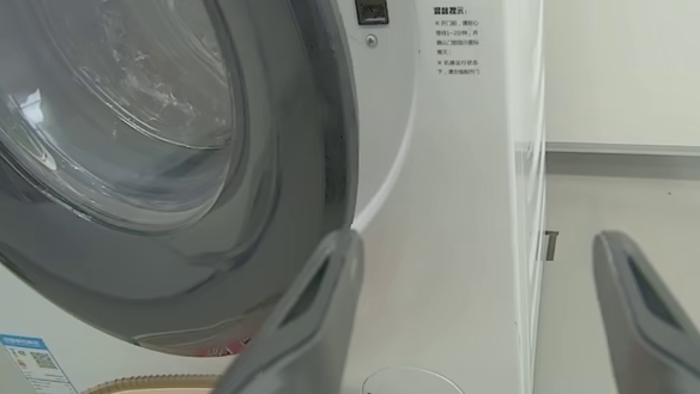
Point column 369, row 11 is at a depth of 0.38 m.
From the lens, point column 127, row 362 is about 0.65 m away.
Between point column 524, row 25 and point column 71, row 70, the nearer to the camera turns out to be point column 524, row 25.
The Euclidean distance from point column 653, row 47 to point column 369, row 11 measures 0.66 m.
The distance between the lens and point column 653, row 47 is 0.85 m.
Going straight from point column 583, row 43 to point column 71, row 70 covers 0.71 m.
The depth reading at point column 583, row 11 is 0.86 m.
